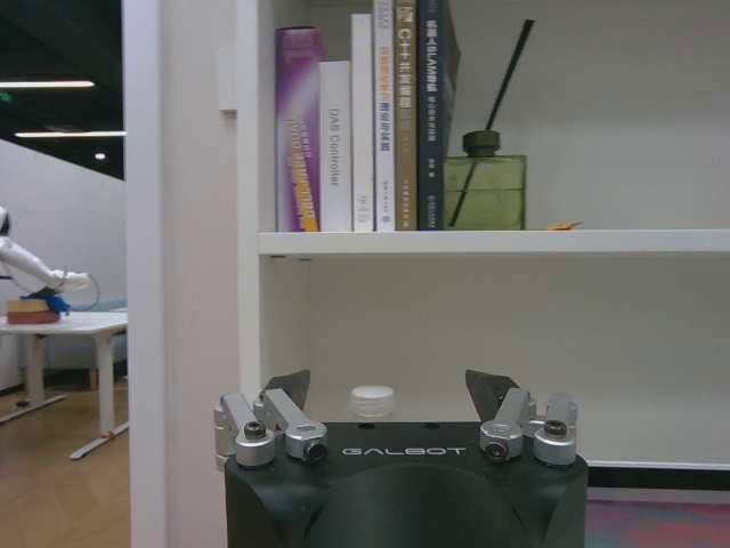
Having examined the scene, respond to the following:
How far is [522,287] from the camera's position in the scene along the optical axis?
60.0cm

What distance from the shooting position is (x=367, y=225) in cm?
42.5

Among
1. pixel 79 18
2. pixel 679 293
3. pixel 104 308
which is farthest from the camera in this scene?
pixel 79 18

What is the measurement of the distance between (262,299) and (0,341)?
13.988 ft

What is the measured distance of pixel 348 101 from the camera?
428 millimetres

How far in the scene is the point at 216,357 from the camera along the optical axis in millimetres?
636

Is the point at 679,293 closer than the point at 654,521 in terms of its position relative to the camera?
No

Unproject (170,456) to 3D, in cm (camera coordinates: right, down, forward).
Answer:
(-28.2, 25.5, 64.2)

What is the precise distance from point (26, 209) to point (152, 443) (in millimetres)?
4297

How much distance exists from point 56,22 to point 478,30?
539.1cm

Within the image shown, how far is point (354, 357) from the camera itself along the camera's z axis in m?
0.614

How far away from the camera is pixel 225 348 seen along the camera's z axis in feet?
2.083

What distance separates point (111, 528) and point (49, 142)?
600.7 cm

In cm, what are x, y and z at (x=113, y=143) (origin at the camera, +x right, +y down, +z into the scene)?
(-345.3, -185.9, 608.9)

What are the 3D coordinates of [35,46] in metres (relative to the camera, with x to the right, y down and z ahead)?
(-3.999, -2.823, 5.402)

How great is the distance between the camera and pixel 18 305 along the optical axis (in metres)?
2.643

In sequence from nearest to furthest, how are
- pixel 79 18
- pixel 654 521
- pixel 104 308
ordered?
pixel 654 521, pixel 104 308, pixel 79 18

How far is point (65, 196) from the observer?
4323 millimetres

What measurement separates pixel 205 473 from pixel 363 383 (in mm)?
268

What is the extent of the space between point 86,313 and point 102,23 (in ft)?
11.463

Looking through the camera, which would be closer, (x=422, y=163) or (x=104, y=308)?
(x=422, y=163)

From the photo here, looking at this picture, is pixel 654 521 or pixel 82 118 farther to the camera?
pixel 82 118

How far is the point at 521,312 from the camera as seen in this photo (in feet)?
1.973
